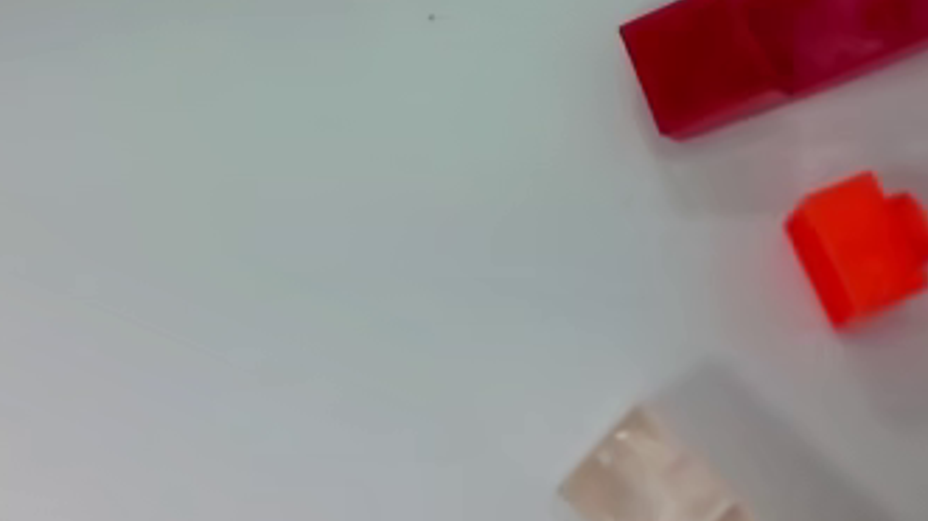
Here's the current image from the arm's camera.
Distance of the red block seen at (867,242) from the lens? Give it in centimeters. A rough figure will do. Say it as you would aloud.
Answer:
Twenty-one centimetres
is the red block seen at (867,242) thinner than 4 centimetres across
Return a boolean.
Answer:
True
